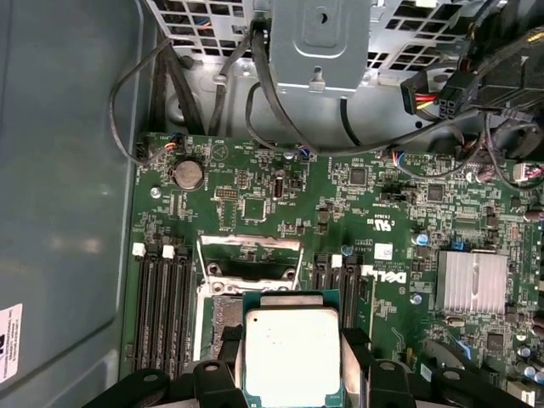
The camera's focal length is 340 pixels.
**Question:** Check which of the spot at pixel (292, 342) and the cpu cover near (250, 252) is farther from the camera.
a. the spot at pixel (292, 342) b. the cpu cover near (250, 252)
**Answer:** b.

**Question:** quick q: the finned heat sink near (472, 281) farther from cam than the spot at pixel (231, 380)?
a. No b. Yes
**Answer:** b.

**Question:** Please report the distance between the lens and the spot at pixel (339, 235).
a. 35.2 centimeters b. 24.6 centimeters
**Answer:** b.

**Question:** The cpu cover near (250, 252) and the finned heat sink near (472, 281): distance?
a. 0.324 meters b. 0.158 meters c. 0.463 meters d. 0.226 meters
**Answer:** b.

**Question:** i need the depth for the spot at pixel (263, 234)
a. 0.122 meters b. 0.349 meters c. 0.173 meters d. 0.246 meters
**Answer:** d.

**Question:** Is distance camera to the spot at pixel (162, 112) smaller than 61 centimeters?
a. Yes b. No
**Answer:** a.

